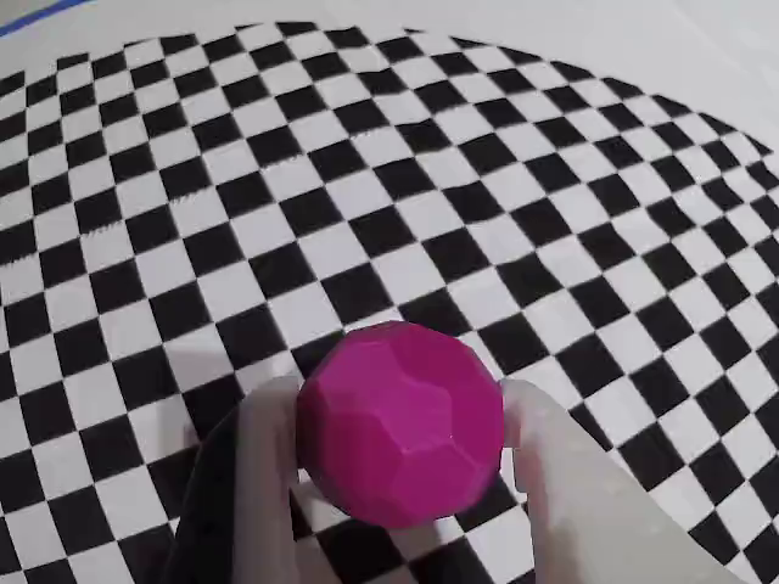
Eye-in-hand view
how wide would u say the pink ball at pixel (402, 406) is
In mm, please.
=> 37 mm.
